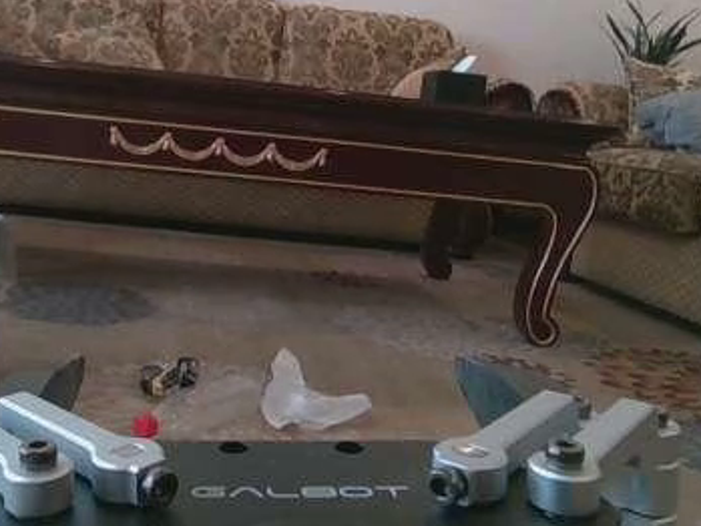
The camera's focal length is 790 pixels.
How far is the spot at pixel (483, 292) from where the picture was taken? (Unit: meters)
Roughly 2.357 meters
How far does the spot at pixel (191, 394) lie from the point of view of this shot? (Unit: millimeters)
Roughly 1209 millimeters
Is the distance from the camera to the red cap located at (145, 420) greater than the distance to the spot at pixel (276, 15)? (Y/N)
N
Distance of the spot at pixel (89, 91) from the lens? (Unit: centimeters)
Roughly 150.8 centimeters
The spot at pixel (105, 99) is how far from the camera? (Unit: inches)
Roughly 59.8 inches
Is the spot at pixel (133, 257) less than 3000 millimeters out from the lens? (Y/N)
Y
